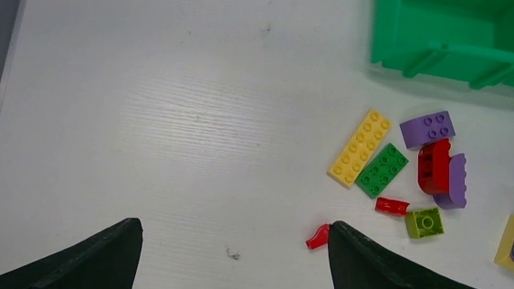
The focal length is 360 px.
Would the green brick at pixel <390, 162> sit on the left once the photo is rotated through 180 degrees? -> Yes.
If this photo were flipped vertically, would the green brick at pixel <390, 162> appear on the left or right side of the gripper? -> Right.
